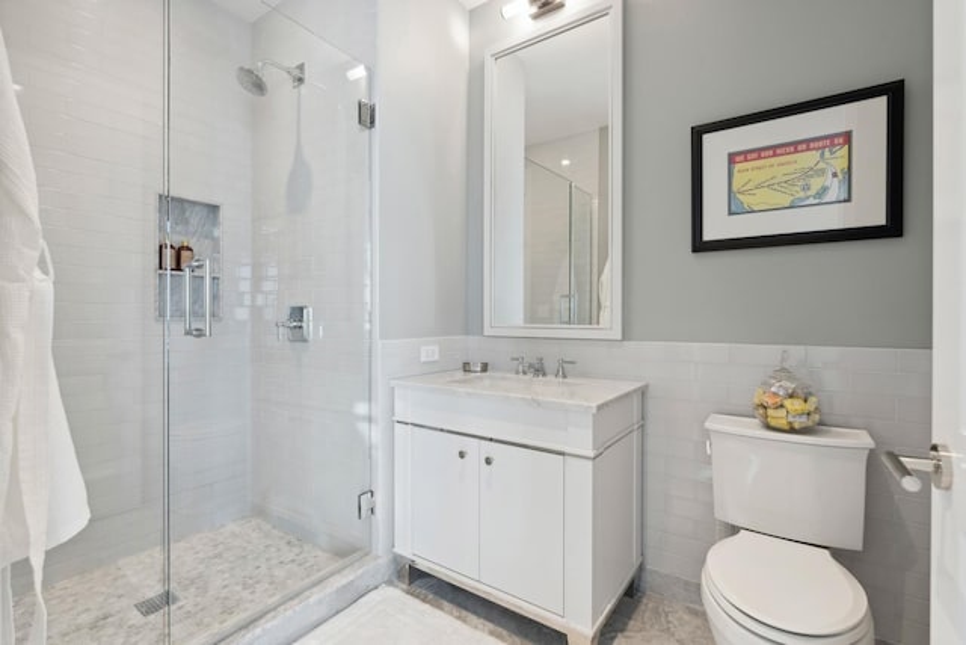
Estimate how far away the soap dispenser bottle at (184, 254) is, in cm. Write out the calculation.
Opposite edges: (183, 241), (183, 270)
Physical span ≈ 12.9 cm
Apparent span = 270 - 241 = 29 px
Focal length ≈ 460 px
Distance = focal length × physical span / apparent span = 460 × 12.9 / 29 = 204.6 cm
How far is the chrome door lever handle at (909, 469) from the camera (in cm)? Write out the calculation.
Opposite edges: (881, 457), (954, 457)
Physical span ≈ 11.0 cm
Apparent span = 954 - 881 = 73 px
Distance = focal length × physical span / apparent span = 460 × 11.0 / 73 = 69.3 cm
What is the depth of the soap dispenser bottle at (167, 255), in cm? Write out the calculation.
Opposite edges: (167, 240), (167, 270)
Physical span ≈ 13.3 cm
Apparent span = 270 - 240 = 30 px
Distance = focal length × physical span / apparent span = 460 × 13.3 / 30 = 203.9 cm
